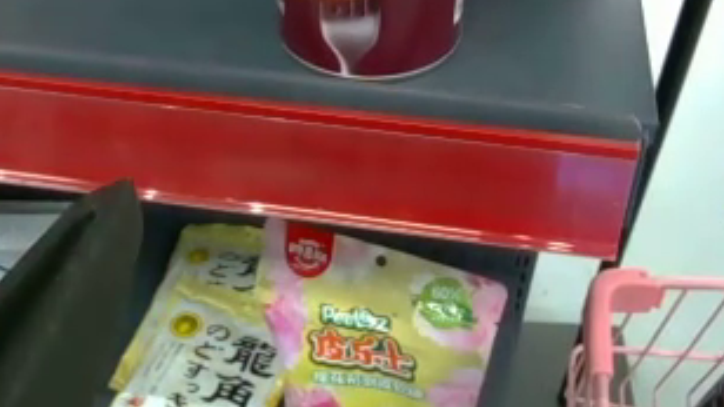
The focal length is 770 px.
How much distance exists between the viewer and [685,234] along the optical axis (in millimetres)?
1602

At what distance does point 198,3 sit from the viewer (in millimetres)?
294

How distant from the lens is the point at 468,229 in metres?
0.257

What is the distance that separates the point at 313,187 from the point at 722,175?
5.584 feet

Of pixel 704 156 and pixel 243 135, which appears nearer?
pixel 243 135

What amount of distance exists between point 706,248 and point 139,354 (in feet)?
4.280

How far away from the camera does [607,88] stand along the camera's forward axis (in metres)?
0.256

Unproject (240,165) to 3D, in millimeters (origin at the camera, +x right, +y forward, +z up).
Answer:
(-41, 261, 12)

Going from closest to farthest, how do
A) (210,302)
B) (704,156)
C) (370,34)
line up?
(370,34), (210,302), (704,156)

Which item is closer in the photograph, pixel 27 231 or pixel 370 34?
pixel 370 34

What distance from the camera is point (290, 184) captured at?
0.261 m

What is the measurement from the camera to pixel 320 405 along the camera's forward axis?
564 millimetres

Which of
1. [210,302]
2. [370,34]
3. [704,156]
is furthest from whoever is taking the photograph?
[704,156]

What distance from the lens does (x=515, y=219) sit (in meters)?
0.254

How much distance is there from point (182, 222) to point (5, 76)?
524mm

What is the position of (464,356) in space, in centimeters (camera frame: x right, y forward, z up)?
(6.6, 49.6, -9.9)

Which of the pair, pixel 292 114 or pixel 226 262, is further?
pixel 226 262

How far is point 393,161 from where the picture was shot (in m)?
0.253

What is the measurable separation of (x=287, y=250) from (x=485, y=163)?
301mm

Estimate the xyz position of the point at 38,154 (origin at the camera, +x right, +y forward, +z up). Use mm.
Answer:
(-112, 270, 17)

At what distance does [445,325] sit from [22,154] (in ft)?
0.977

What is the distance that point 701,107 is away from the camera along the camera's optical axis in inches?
73.95

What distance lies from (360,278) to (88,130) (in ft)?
0.914
